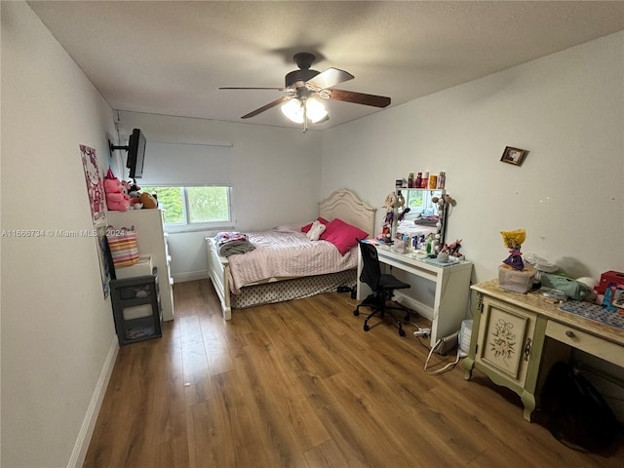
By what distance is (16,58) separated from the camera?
4.21 feet

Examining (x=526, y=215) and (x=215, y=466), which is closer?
(x=215, y=466)

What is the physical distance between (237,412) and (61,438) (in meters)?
0.90

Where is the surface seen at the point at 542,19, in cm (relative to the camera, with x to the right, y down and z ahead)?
(127, -118, 152)

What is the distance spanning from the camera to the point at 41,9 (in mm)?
1423

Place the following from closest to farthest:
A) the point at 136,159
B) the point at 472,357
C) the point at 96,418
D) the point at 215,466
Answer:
1. the point at 215,466
2. the point at 96,418
3. the point at 472,357
4. the point at 136,159

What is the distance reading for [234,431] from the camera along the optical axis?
1.71 metres

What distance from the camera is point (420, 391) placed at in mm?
2043

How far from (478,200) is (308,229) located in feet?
8.21

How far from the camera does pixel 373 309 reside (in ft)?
10.6

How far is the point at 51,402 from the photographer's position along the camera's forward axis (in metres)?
1.27

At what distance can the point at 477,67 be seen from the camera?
85.4 inches

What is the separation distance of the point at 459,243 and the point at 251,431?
92.7 inches

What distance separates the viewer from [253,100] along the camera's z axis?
3.06m

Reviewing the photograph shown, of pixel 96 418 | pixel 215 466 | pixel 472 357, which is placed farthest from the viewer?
pixel 472 357

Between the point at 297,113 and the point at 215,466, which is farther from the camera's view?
the point at 297,113

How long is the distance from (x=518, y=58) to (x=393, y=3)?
127 centimetres

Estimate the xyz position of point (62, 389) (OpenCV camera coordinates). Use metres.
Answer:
(-1.26, 0.79, 1.39)

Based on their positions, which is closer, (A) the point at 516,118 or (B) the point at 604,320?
(B) the point at 604,320

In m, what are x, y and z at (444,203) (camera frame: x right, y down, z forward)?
(1.33, -0.31, 2.78)

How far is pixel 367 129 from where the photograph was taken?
3.79 metres

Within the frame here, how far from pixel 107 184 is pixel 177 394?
1.98 metres

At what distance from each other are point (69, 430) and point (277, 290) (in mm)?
2189
